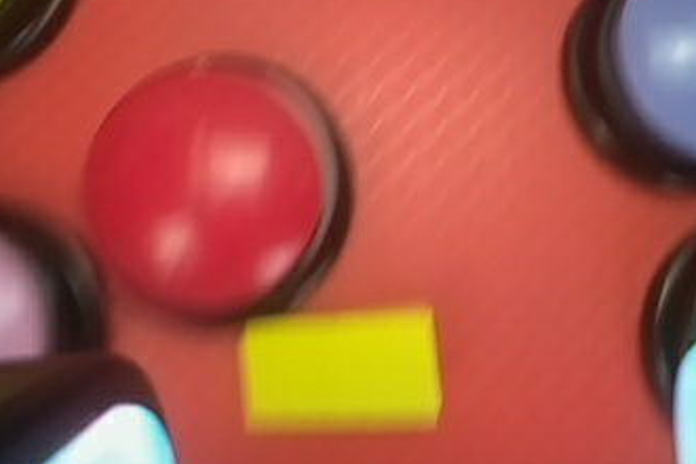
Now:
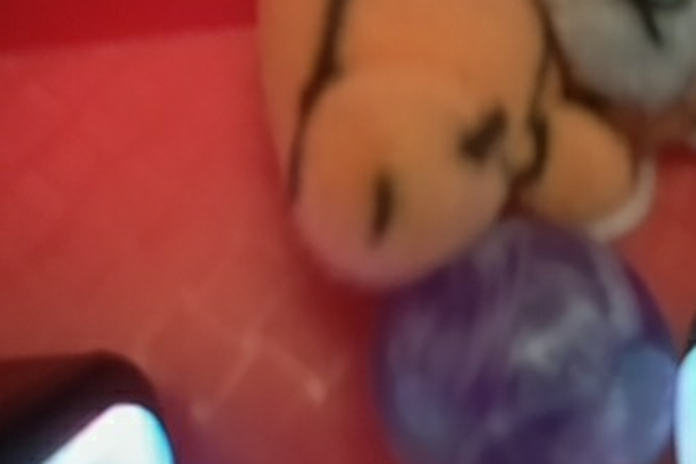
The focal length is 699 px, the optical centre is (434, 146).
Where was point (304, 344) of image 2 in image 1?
out of view
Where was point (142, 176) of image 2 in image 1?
out of view
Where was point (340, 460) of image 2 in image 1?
out of view
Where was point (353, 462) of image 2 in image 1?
out of view
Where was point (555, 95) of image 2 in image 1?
out of view
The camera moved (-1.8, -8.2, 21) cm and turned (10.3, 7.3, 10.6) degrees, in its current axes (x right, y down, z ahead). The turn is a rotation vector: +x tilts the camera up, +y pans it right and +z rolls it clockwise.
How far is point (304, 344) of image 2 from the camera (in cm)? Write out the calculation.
Match in image 1: out of view, so can't triangulate
Depth by eye ≈ 7.3 cm
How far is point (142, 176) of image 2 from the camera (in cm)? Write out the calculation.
Match in image 1: out of view, so can't triangulate
Depth by eye ≈ 7.7 cm
